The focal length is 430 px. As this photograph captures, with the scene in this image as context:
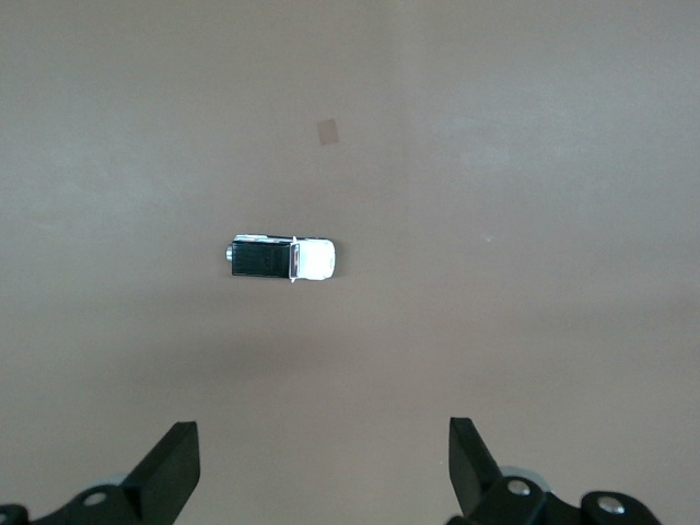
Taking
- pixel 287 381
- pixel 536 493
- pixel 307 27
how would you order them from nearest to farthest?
pixel 536 493 < pixel 307 27 < pixel 287 381

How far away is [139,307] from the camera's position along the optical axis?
22.28 inches

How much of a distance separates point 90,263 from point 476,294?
511 mm

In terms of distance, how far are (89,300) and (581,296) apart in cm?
65.2

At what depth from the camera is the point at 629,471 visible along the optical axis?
582 mm

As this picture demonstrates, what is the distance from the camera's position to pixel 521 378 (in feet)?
1.859

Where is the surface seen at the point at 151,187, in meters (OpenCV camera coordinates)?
(-0.259, -0.102, 0.542)

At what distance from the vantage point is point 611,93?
511mm

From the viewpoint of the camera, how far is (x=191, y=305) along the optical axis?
56.4 centimetres

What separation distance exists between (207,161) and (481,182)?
347mm

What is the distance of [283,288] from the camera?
0.558 meters

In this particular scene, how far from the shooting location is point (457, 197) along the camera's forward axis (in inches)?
21.03

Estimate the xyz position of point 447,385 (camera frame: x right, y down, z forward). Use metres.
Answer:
(0.127, 0.159, 0.570)

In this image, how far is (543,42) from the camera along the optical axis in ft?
1.655

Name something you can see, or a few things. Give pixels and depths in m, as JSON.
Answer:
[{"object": "jeep", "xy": [284, 258], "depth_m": 0.512}]

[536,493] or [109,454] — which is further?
[109,454]

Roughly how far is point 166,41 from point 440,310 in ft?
1.574
